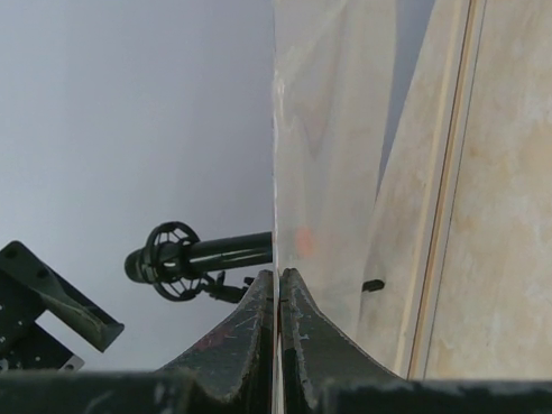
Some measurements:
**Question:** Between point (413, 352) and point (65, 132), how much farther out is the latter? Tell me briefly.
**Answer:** Relative to point (413, 352), point (65, 132) is further back by 11.3 inches.

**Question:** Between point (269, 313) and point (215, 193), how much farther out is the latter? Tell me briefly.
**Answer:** Relative to point (269, 313), point (215, 193) is further back by 24.8 inches.

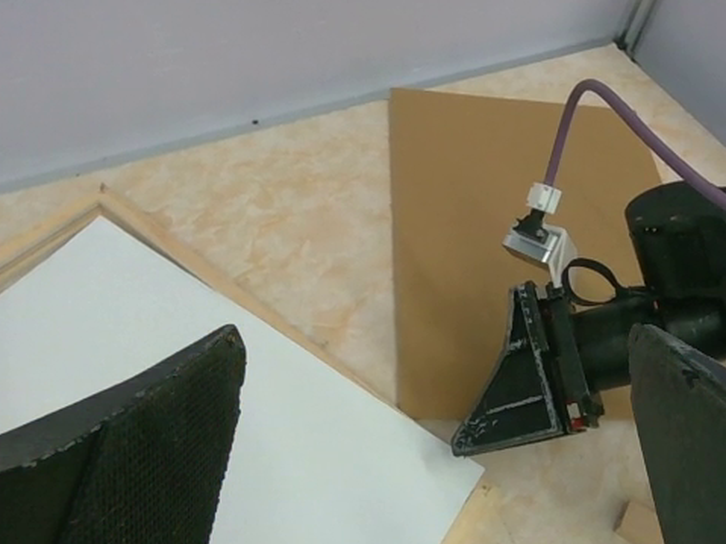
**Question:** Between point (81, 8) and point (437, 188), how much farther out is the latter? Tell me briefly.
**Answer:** Relative to point (81, 8), point (437, 188) is further back by 4.5 inches.

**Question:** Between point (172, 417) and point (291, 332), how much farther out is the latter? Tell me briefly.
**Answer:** Relative to point (172, 417), point (291, 332) is further back by 17.6 inches.

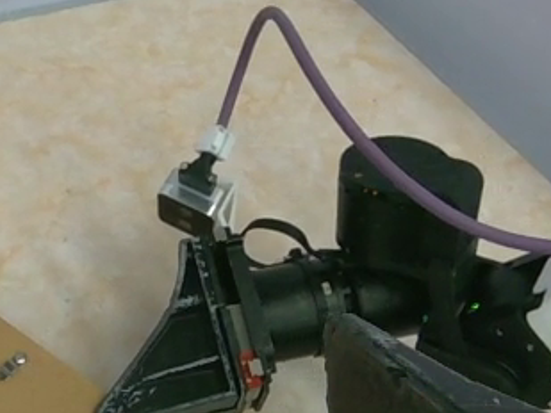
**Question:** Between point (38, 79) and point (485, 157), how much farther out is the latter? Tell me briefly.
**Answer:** Relative to point (38, 79), point (485, 157) is further back by 5.8 inches.

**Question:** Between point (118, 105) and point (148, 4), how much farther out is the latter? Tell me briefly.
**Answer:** Relative to point (118, 105), point (148, 4) is further back by 4.4 inches.

